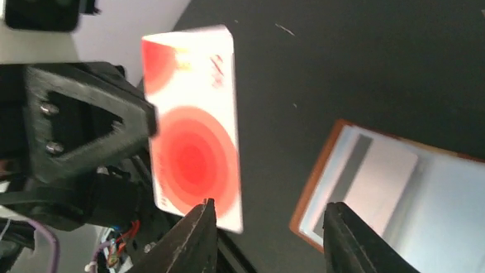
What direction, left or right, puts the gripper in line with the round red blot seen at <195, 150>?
left

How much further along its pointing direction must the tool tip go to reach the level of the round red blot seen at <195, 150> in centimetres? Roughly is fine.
approx. 5 cm

